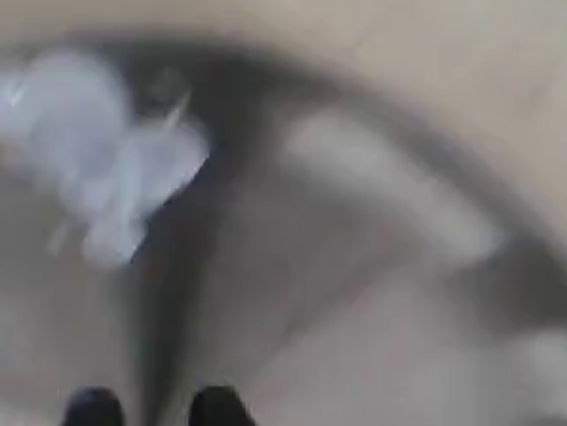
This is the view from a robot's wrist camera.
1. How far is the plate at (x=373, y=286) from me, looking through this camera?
0.193 metres
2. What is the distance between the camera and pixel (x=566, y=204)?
0.202 metres
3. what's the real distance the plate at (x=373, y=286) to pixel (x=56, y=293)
0.064 metres
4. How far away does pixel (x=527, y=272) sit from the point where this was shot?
0.198 metres
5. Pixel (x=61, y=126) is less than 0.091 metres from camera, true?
nope
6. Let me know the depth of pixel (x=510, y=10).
0.200 metres
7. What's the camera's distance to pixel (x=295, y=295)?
0.192 metres
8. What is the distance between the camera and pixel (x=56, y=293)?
0.186 metres
